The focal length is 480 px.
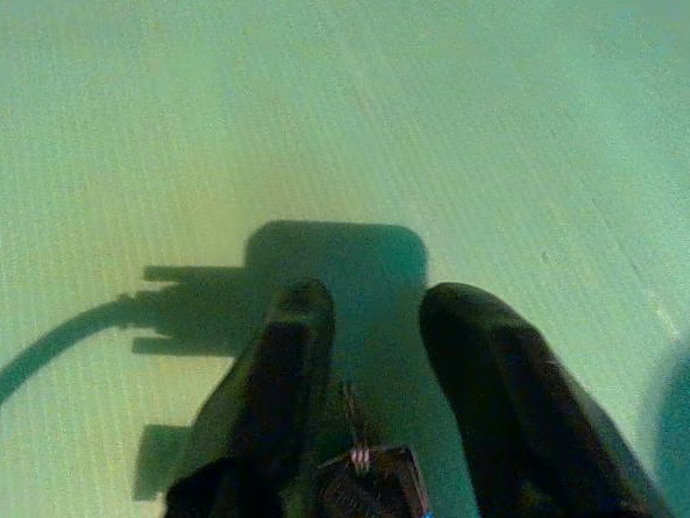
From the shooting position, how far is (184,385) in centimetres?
11.1

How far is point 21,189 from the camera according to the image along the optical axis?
12.8 cm

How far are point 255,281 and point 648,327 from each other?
4.11 inches

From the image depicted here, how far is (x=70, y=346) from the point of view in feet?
0.369

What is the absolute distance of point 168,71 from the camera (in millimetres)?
146

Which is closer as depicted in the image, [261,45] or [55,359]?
[55,359]

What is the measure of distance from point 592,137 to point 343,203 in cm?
8.2

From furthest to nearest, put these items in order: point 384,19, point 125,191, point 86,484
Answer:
point 384,19
point 125,191
point 86,484

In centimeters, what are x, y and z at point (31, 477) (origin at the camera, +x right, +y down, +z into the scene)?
(-6.8, 4.7, 10.2)

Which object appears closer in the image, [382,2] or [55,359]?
[55,359]

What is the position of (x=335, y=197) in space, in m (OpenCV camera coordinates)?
(-0.003, -0.017, 0.133)

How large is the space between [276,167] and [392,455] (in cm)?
8.2

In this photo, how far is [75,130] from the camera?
13.5 centimetres

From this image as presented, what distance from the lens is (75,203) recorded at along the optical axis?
12.7 centimetres

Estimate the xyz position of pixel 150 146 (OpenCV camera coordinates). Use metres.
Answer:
(-0.055, -0.032, 0.135)

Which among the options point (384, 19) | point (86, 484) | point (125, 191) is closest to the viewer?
point (86, 484)

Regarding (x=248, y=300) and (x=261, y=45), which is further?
(x=261, y=45)

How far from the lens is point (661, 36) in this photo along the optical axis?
16.7cm

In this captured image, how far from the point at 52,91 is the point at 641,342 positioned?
179mm

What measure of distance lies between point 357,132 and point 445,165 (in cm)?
2.8

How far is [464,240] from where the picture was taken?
130 millimetres

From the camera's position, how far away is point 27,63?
144 mm

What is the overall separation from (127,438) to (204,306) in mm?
34
